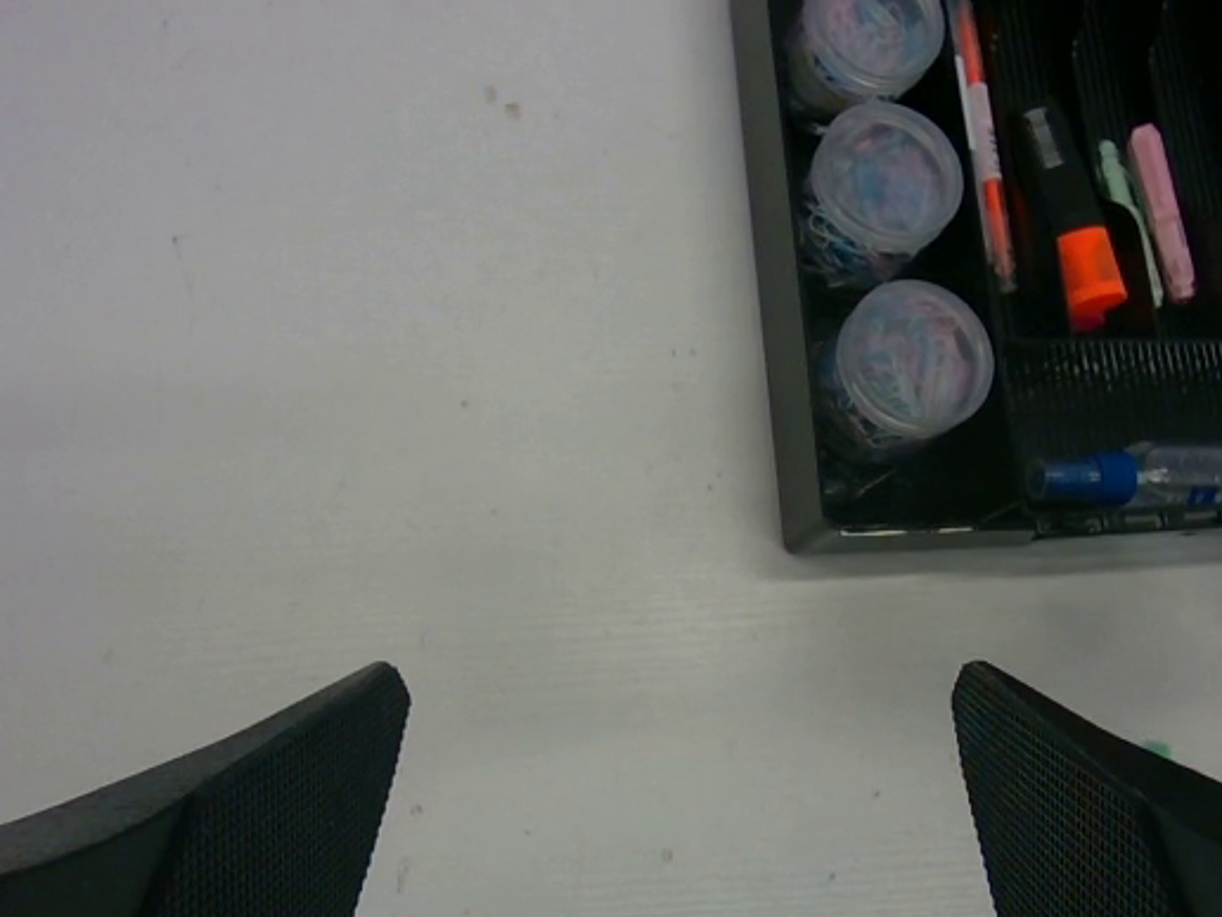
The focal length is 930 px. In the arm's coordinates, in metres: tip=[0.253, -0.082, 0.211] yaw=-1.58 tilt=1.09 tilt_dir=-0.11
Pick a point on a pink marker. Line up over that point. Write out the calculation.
Pink marker: at (1159, 212)
Going straight down, the gripper lands at: (582, 768)
Error right in the image ≈ 0.250 m
Error up in the image ≈ 0.250 m
Image right, in the arm's axes = (cos(yaw), sin(yaw)) = (cos(-1.58), sin(-1.58)) = (-0.009, -1.000)
Image up, in the arm's axes = (-sin(yaw), cos(yaw)) = (1.000, -0.009)
Move = error right * image right + error up * image up = 0.250 * (-0.009, -1.000) + 0.250 * (1.000, -0.009) = (0.248, -0.252) m
Goal = tip + move = (0.253, -0.082) + (0.248, -0.252) = (0.501, -0.334) m
Distance to move = sqrt(0.248^2 + (-0.252)^2) = 0.354 m
Lined up to begin with (within 0.02 m)? 0.354 >= 0.02, so no
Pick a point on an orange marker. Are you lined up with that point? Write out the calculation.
Orange marker: at (1088, 249)
Going straight down, the gripper lands at: (582, 768)
Error right in the image ≈ 0.201 m
Error up in the image ≈ 0.216 m
Image right, in the arm's axes = (cos(yaw), sin(yaw)) = (cos(-1.58), sin(-1.58)) = (-0.009, -1.000)
Image up, in the arm's axes = (-sin(yaw), cos(yaw)) = (1.000, -0.009)
Move = error right * image right + error up * image up = 0.201 * (-0.009, -1.000) + 0.216 * (1.000, -0.009) = (0.214, -0.203) m
Goal = tip + move = (0.253, -0.082) + (0.214, -0.203) = (0.467, -0.285) m
Distance to move = sqrt(0.214^2 + (-0.203)^2) = 0.295 m
Lined up (within 0.02 m)? 0.295 >= 0.02, so no
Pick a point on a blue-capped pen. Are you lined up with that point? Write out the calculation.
Blue-capped pen: at (1178, 475)
Going straight down, the gripper lands at: (582, 768)
Error right in the image ≈ 0.241 m
Error up in the image ≈ 0.122 m
Image right, in the arm's axes = (cos(yaw), sin(yaw)) = (cos(-1.58), sin(-1.58)) = (-0.009, -1.000)
Image up, in the arm's axes = (-sin(yaw), cos(yaw)) = (1.000, -0.009)
Move = error right * image right + error up * image up = 0.241 * (-0.009, -1.000) + 0.122 * (1.000, -0.009) = (0.120, -0.242) m
Goal = tip + move = (0.253, -0.082) + (0.120, -0.242) = (0.373, -0.324) m
Distance to move = sqrt(0.120^2 + (-0.242)^2) = 0.270 m
Lined up (within 0.02 m)? 0.270 >= 0.02, so no
